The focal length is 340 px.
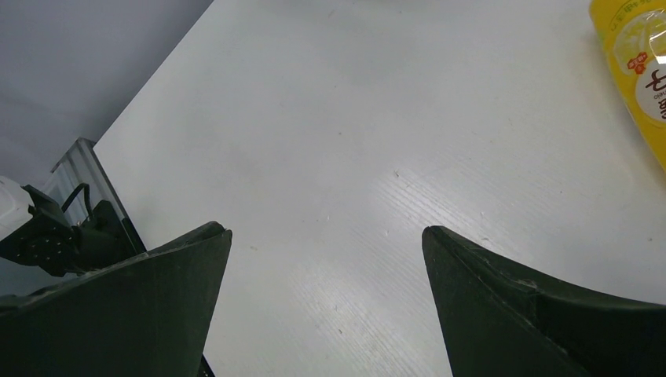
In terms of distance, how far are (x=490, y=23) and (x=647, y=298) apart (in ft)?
0.980

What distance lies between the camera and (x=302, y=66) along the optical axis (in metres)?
0.472

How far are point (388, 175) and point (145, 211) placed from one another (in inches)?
14.89

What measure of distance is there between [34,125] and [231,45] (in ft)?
1.295

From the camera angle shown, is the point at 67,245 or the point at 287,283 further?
the point at 67,245

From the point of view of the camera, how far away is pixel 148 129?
580 millimetres

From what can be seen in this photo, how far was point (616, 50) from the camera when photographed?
271 mm

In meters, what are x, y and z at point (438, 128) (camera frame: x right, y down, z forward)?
(0.115, -0.063, 0.361)

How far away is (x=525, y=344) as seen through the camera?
0.236 feet

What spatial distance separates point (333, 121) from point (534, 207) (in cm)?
23.8

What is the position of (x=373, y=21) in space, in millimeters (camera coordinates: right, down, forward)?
(57, -219, 446)

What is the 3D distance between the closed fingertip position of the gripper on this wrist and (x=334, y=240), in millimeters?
224

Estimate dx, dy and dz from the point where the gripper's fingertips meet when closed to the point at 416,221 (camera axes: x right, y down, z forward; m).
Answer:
(0.089, 0.016, 0.190)

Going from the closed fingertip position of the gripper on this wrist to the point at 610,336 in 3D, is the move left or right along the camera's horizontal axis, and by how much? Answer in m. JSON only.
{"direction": "right", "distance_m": 0.045}

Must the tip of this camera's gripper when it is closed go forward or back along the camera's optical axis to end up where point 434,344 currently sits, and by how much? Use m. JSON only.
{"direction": "forward", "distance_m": 0.149}

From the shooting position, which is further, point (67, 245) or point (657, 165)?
point (67, 245)

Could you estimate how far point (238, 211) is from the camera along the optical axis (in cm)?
43.9

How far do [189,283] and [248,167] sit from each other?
1.172 feet

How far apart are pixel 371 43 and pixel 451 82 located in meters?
0.124

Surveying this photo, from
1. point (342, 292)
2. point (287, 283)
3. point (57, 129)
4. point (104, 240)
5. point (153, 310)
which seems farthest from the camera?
point (57, 129)

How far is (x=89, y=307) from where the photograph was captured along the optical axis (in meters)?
0.064

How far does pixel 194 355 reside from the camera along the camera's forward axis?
0.113 m

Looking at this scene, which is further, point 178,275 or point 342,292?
point 342,292

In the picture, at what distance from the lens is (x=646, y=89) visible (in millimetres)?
250

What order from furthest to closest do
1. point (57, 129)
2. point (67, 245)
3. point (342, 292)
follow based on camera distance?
point (57, 129) → point (67, 245) → point (342, 292)

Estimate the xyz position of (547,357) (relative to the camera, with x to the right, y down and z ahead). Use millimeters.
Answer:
(42, 33, 65)

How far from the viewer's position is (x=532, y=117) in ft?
1.063
